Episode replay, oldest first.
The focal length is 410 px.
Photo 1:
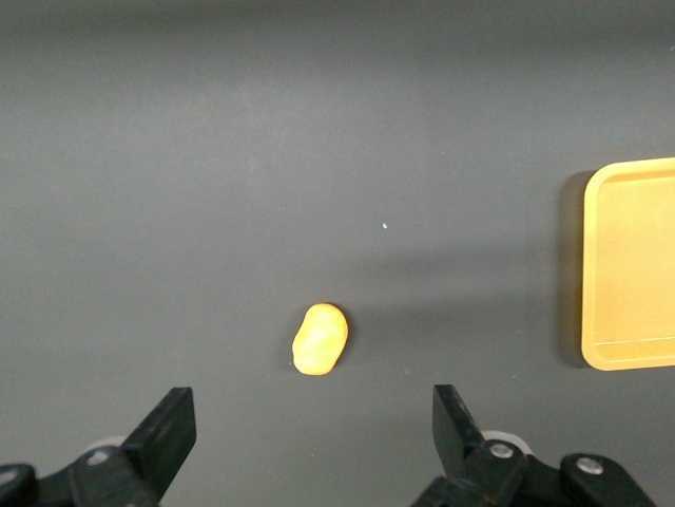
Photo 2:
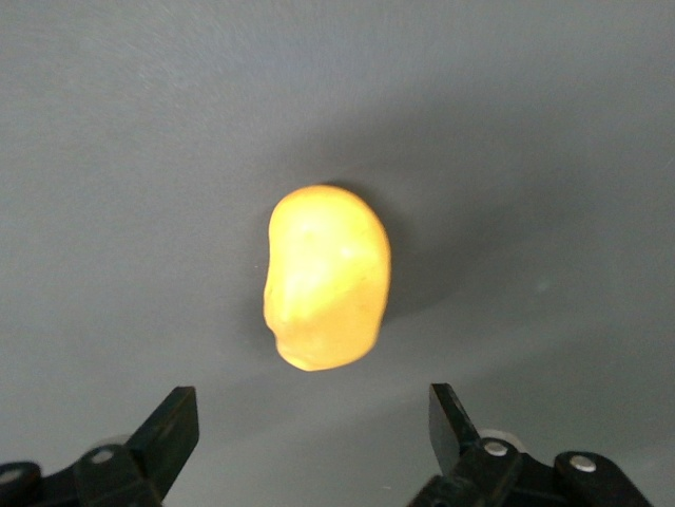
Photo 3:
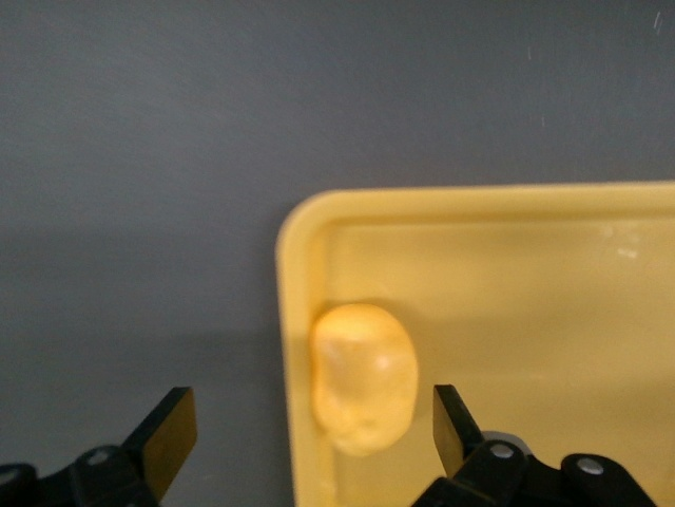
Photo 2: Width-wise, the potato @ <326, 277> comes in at 58 mm.
